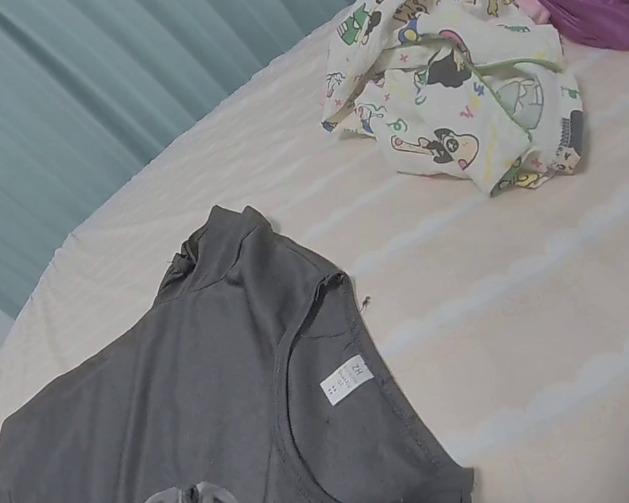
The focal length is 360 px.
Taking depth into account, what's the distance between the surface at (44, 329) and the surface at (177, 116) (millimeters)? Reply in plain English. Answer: The straight-line distance between the surface at (44, 329) and the surface at (177, 116) is 1147 millimeters.
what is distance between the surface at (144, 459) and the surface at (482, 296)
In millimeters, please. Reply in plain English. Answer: The vector from the surface at (144, 459) to the surface at (482, 296) has a length of 284 millimeters.
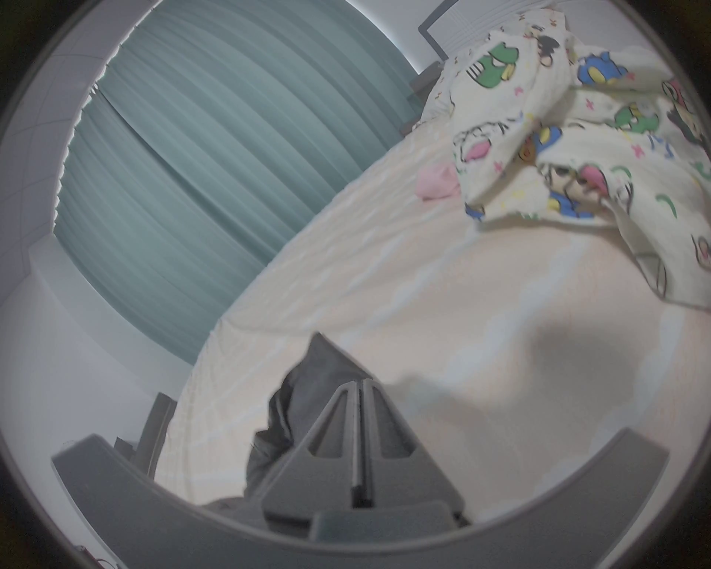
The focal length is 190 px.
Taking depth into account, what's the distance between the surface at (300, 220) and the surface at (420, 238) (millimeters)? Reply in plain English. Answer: The straight-line distance between the surface at (300, 220) and the surface at (420, 238) is 1163 millimeters.
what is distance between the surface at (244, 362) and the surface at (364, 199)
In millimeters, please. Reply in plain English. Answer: The vector from the surface at (244, 362) to the surface at (364, 199) has a length of 442 millimeters.
